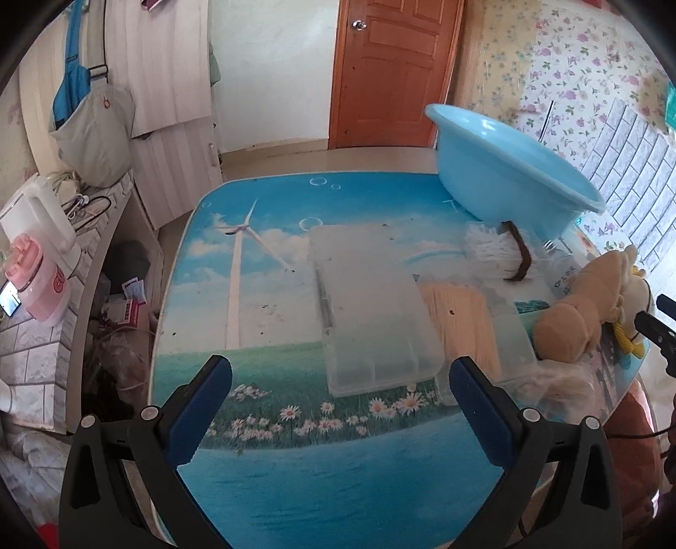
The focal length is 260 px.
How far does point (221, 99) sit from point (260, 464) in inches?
62.11

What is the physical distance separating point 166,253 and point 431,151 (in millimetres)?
1902

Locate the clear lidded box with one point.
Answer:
(372, 303)

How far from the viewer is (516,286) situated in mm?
195

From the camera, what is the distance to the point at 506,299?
184 millimetres

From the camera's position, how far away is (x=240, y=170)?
1.344 m

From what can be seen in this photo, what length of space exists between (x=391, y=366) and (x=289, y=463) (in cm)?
8.0

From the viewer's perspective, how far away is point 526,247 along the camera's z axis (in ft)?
0.585

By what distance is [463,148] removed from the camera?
0.209 metres

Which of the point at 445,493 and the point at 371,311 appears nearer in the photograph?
the point at 445,493

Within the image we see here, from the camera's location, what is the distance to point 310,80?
1161mm

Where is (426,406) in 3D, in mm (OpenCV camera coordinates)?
(49, 70, 129)

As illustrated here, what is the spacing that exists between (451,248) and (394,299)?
0.087 meters

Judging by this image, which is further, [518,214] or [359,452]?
[518,214]

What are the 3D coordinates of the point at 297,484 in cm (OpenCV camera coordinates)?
(-2.1, 10.0, 9.9)

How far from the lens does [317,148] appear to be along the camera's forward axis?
5.035 ft

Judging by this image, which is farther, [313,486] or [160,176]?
[160,176]

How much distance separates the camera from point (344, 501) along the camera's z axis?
0.310 ft
